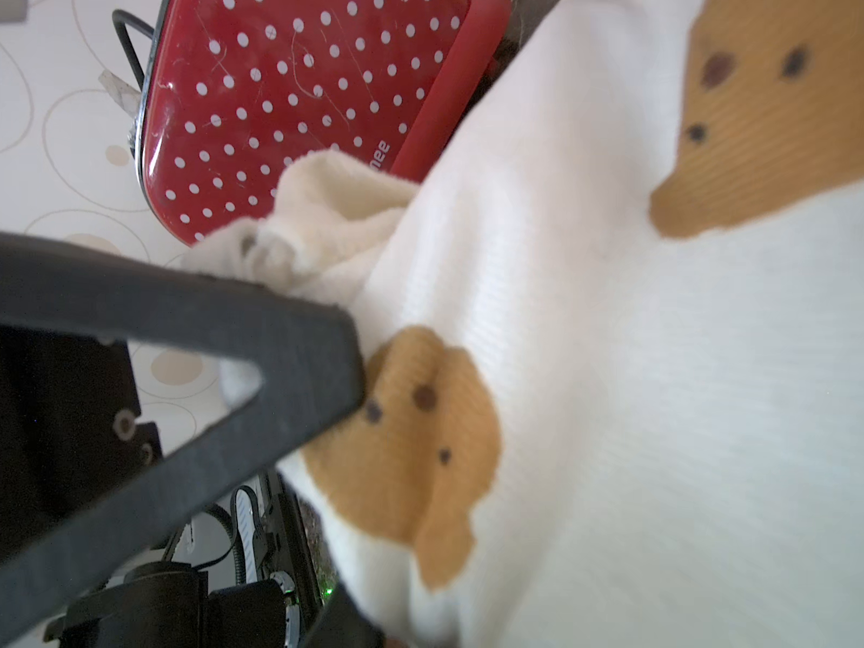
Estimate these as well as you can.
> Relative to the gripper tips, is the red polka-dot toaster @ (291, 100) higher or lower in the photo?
higher
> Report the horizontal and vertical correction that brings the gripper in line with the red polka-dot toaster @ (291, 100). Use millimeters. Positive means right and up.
-82, 103
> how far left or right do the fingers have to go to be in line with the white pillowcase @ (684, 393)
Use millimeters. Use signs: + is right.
40
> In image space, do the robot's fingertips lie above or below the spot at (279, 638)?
above
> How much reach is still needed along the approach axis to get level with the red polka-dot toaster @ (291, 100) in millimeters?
210
